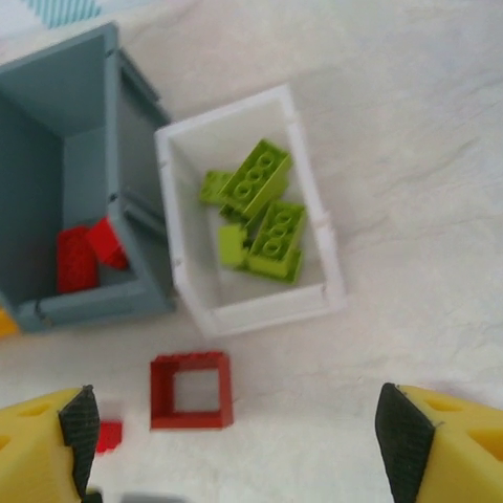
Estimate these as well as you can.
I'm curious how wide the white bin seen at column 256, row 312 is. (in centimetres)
12.0 cm.
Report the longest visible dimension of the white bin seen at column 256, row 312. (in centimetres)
18.5 cm.
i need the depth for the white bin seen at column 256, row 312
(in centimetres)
32.8 cm.
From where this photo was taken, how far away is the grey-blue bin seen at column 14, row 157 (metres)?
0.405 m.
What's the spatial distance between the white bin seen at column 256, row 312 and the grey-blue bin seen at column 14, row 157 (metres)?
0.285 m.
